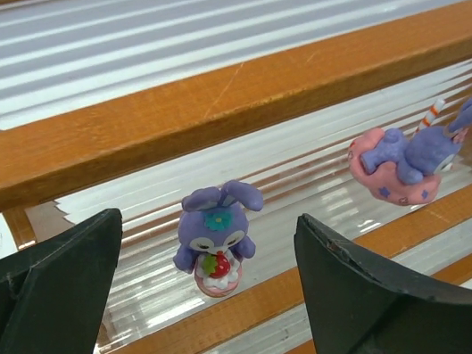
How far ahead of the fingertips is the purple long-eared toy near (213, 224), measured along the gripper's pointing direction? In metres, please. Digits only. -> 0.007
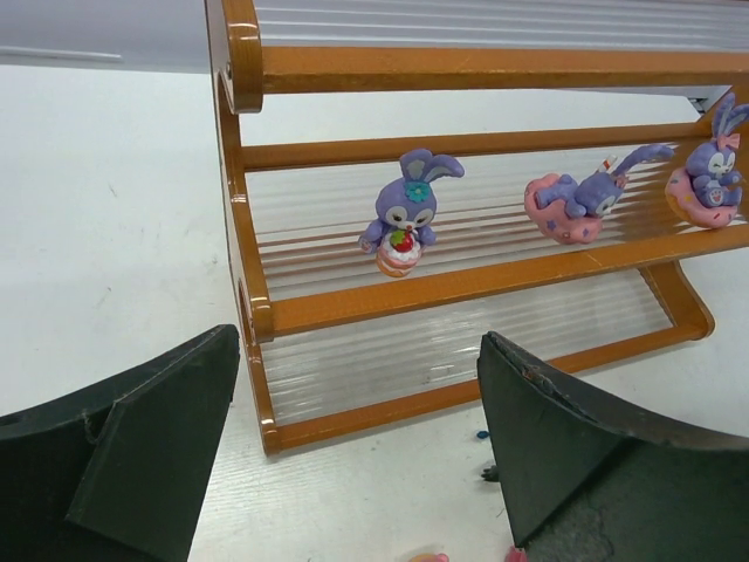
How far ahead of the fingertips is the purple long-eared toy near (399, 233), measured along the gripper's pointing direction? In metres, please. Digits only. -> 0.117
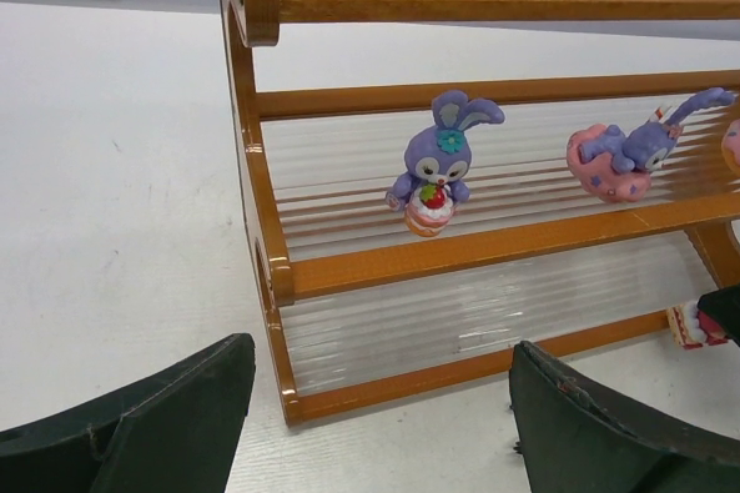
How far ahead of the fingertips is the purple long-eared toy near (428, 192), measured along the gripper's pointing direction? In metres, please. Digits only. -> 0.131
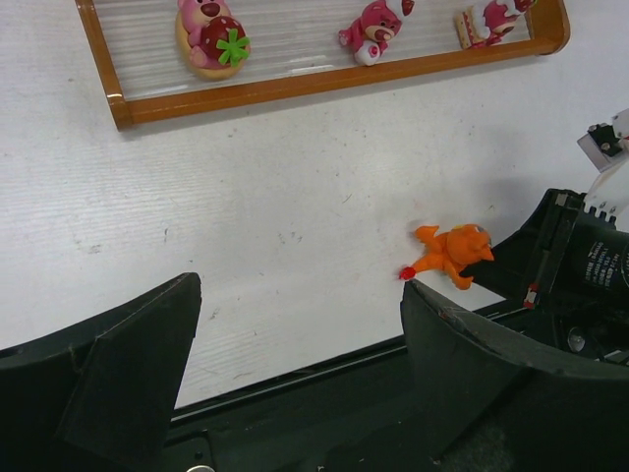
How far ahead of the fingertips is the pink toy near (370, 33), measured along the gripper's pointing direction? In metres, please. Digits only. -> 0.273
